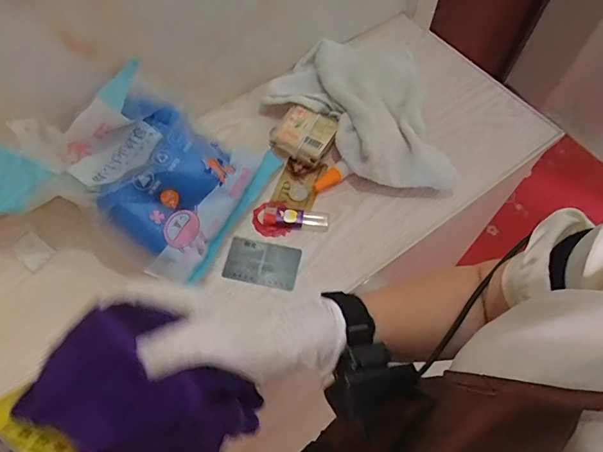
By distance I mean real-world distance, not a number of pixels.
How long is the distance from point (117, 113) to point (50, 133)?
3.03 inches

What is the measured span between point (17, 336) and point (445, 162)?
540 millimetres

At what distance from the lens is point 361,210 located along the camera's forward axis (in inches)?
22.11

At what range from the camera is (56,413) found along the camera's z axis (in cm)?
24.7

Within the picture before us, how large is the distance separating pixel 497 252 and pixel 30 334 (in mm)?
1360

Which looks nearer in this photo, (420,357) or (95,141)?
(420,357)

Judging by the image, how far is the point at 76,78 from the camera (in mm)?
503

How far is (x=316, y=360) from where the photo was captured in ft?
1.104

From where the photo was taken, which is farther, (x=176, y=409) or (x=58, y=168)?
(x=58, y=168)

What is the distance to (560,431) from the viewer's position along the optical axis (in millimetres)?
200

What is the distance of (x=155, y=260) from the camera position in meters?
0.482

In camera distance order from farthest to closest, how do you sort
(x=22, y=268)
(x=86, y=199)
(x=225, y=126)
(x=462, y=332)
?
(x=225, y=126)
(x=22, y=268)
(x=86, y=199)
(x=462, y=332)

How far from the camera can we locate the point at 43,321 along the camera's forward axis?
1.621 ft

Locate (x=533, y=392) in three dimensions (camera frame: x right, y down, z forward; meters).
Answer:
(0.119, 0.085, 0.226)

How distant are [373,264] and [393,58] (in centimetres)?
31.6

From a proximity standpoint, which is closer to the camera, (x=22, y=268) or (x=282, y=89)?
(x=22, y=268)

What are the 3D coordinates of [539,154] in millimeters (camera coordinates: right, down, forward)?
(311, -94, 578)

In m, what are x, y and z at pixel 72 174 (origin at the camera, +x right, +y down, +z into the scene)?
(-0.247, -0.056, 0.478)

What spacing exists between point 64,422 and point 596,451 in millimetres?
268

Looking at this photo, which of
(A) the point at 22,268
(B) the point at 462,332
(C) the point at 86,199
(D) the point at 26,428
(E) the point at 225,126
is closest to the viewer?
(D) the point at 26,428

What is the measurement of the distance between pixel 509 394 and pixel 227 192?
0.362 m

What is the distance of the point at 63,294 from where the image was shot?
50.7cm

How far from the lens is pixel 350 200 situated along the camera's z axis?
0.568 meters
